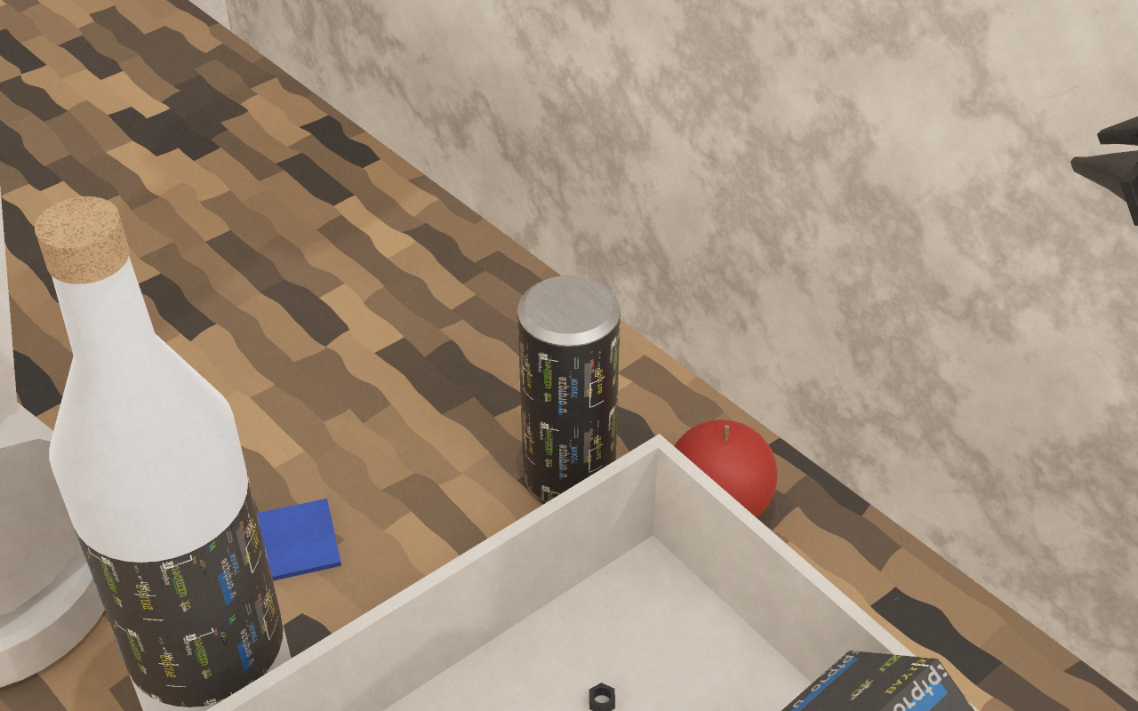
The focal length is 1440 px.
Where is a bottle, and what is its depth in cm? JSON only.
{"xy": [155, 482], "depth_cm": 57.6}
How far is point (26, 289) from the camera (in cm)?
95.3
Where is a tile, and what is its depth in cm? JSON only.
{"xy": [299, 539], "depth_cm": 79.7}
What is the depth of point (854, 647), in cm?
68.2
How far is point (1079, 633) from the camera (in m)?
1.04
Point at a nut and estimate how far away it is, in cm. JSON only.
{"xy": [604, 691], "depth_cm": 72.4}
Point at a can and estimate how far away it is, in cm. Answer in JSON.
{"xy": [567, 381], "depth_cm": 74.3}
